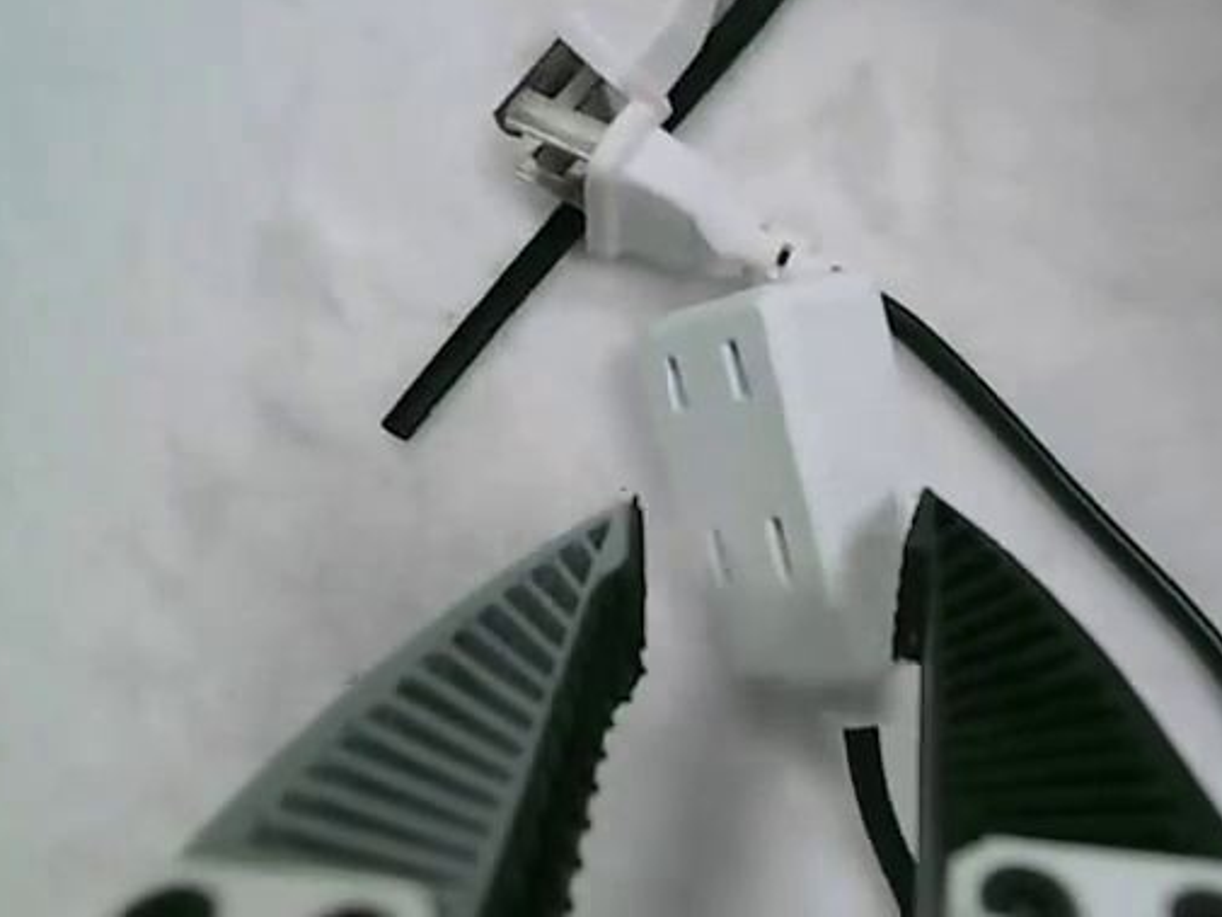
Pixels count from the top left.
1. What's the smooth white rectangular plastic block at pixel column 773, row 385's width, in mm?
32
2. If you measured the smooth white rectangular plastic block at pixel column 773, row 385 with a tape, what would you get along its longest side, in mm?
52
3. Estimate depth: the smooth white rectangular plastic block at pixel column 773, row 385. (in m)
0.138
